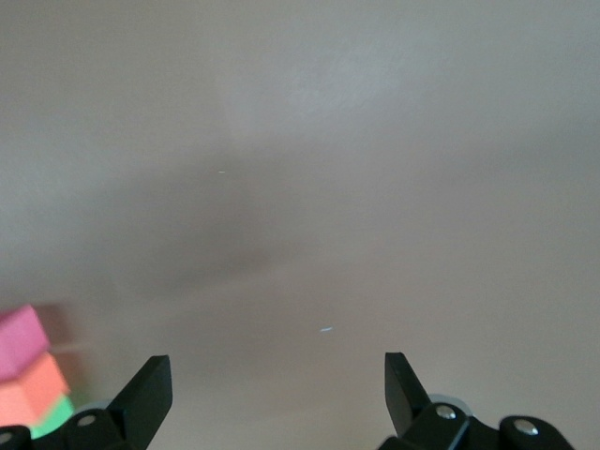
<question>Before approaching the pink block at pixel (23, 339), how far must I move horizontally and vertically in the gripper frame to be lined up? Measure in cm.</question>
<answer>left by 33.1, down by 11.2</answer>
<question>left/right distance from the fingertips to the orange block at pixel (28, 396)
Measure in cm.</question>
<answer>left by 32.1</answer>
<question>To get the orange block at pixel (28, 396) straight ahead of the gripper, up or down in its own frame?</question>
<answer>down</answer>
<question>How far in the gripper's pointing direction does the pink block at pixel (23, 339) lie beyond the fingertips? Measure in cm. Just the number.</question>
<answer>27.2</answer>
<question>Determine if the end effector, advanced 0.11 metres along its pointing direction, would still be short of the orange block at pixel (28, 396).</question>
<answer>Yes.</answer>
